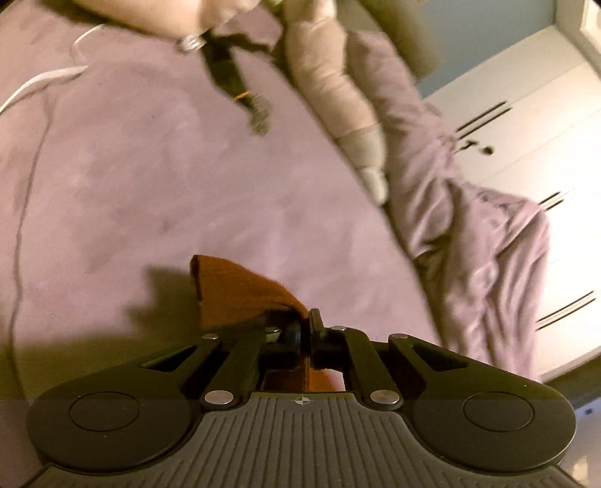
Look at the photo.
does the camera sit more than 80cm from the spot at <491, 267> nope
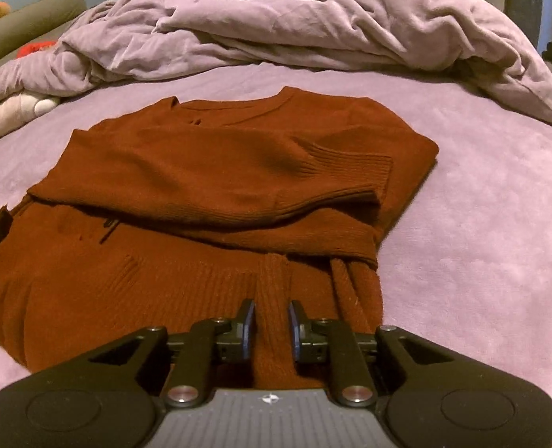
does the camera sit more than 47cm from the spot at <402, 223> nope
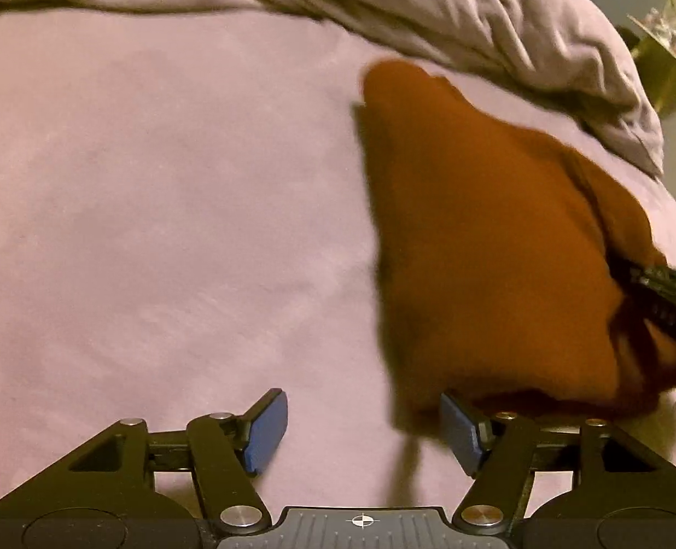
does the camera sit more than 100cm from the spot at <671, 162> yep
